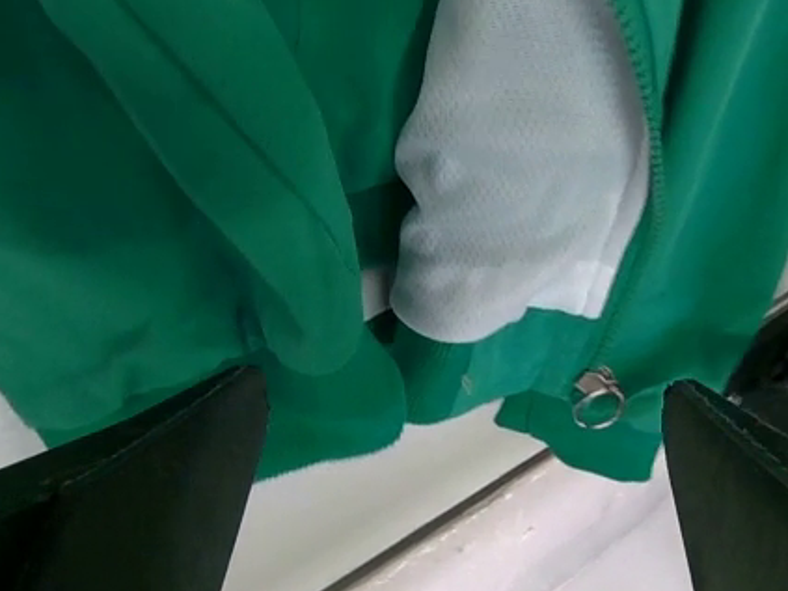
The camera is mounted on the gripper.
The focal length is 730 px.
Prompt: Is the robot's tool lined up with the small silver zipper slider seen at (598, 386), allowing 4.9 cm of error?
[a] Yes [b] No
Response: b

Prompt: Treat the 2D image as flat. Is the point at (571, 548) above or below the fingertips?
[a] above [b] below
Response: b

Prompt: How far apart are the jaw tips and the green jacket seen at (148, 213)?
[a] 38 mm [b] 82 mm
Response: b

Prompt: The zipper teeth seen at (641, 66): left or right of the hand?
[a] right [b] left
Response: a

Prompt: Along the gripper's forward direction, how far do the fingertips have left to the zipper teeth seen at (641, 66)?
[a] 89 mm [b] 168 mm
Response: a

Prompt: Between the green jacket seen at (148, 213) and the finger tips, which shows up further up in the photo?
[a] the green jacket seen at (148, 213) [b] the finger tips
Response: a

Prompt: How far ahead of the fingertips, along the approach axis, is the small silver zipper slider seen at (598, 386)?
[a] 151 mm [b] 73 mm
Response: b

